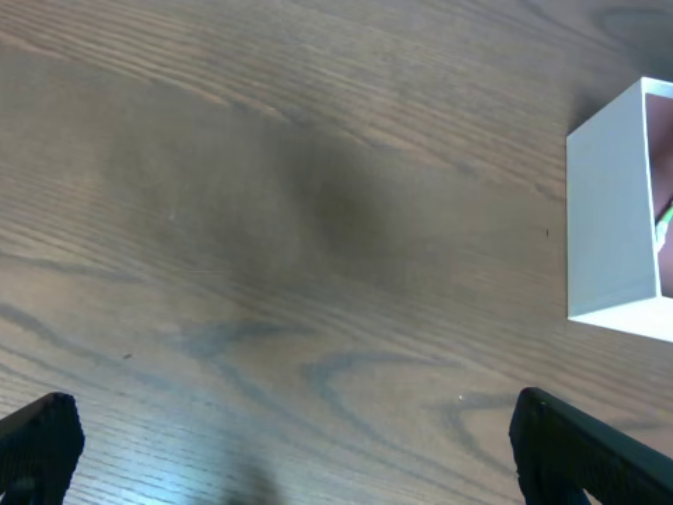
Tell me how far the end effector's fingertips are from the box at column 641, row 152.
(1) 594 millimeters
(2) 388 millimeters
2
